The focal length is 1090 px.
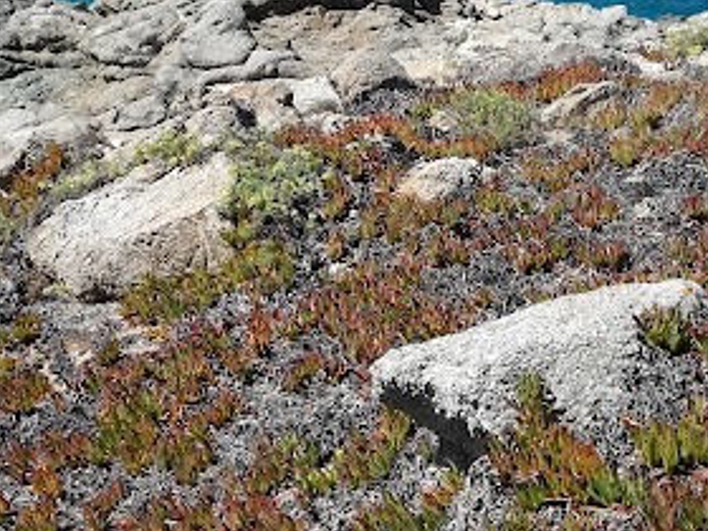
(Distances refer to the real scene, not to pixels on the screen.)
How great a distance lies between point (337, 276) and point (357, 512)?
171 inches

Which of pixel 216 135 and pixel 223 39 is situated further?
pixel 223 39

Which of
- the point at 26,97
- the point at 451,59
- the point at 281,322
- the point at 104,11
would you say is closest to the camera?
the point at 281,322

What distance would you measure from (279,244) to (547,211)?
9.54 ft

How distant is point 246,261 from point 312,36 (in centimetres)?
1941

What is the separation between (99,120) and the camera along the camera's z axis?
79.6 feet

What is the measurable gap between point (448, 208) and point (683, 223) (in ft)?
8.29

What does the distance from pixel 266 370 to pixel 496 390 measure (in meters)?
3.21

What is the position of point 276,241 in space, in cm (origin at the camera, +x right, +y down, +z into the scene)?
(-84, -27, 1200)

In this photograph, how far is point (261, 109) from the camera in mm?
18298

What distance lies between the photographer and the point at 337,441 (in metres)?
8.40

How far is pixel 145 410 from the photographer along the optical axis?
957 cm

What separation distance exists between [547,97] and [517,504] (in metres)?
10.5

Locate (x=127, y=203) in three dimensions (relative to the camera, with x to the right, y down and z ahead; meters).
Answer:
(-2.75, -0.77, 13.40)

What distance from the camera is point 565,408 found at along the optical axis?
7065mm

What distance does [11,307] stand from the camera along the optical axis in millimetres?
12568

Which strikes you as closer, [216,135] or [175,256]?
[175,256]

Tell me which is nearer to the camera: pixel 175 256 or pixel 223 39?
pixel 175 256

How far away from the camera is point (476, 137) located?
13820mm

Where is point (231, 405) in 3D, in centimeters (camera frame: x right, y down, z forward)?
(-101, 115, 925)

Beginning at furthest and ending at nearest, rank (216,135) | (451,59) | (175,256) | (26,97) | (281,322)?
(26,97) > (451,59) > (216,135) > (175,256) > (281,322)

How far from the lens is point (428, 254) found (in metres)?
10.9

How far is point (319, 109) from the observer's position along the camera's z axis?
701 inches
